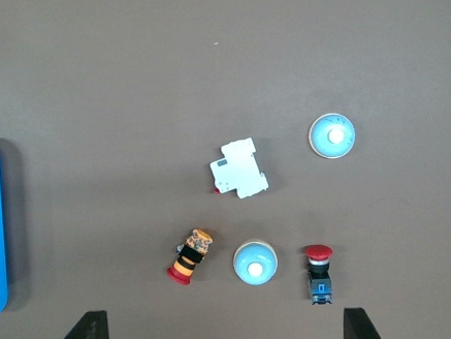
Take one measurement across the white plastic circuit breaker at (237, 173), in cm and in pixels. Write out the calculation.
Real size ≈ 7.7 cm
Endpoints: (227, 144), (246, 196)
Apparent size = √((246 - 227)² + (196 - 144)²) = 55 px
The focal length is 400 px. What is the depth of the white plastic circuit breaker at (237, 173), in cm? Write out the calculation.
Distance from the camera = focal length × real size / apparent size = 400 × 7.7 / 55 = 56.0 cm
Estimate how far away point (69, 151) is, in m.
0.586
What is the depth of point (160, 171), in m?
0.586
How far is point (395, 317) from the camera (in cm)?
59.9
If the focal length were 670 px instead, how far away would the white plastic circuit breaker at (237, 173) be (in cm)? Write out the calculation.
Distance from the camera = focal length × real size / apparent size = 670 × 7.7 / 55 = 93.8 cm
